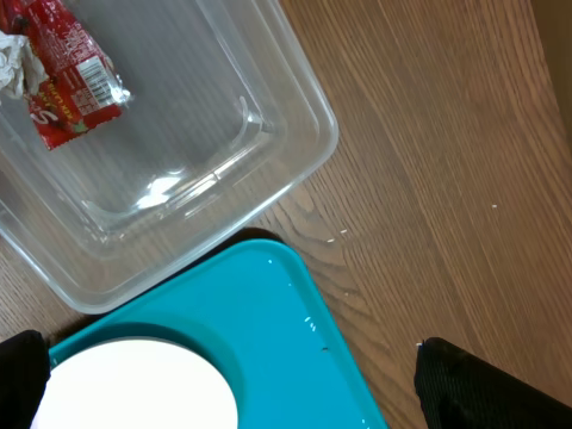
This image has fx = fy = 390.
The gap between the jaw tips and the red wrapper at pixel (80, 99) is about 22.5 centimetres.
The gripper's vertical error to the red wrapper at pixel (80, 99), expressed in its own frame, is 2.8 centimetres up.
